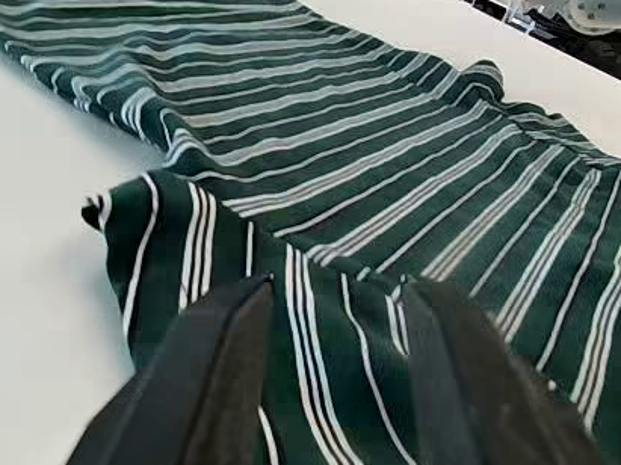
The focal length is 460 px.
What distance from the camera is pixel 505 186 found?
1.060 feet

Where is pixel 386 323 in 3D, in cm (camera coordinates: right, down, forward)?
(3.1, 3.7, 18.4)

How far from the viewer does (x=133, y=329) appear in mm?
150

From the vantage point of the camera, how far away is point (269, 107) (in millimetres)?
307

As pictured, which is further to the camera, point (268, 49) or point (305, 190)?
point (268, 49)

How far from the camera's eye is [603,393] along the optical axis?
19.0 centimetres

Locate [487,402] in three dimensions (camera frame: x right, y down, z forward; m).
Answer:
(0.023, 0.023, 0.060)

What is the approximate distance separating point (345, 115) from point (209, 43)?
0.12m

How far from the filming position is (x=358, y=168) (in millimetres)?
282

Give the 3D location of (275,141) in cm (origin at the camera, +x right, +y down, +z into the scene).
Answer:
(-2.1, -5.5, 27.6)

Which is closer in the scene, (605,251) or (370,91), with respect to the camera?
(605,251)

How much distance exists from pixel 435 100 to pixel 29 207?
338 mm

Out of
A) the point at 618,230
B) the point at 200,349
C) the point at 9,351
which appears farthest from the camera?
the point at 618,230

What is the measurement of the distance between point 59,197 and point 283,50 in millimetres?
256

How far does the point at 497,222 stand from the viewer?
281mm

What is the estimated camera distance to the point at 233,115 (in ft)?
0.94

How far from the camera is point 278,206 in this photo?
0.23 m

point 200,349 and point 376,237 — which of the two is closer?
point 200,349

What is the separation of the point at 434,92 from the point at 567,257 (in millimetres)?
218

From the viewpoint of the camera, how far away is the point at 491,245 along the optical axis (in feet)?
0.85

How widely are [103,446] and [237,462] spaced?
0.85 inches

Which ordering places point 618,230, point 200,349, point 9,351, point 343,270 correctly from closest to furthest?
point 200,349
point 9,351
point 343,270
point 618,230
